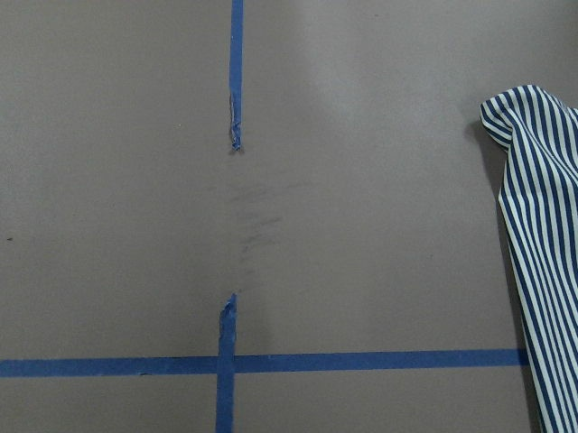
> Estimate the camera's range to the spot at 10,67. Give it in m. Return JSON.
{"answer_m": 0.329}
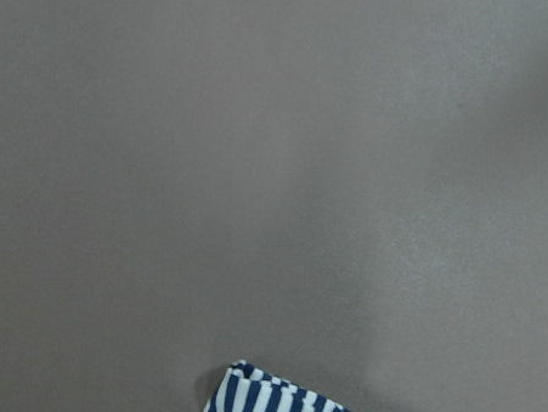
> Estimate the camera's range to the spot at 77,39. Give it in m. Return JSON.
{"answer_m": 0.184}
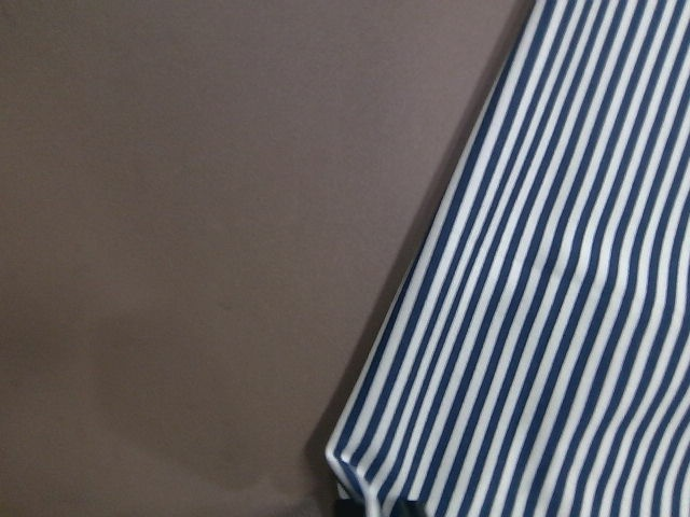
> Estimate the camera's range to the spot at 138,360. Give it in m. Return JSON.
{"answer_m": 0.153}
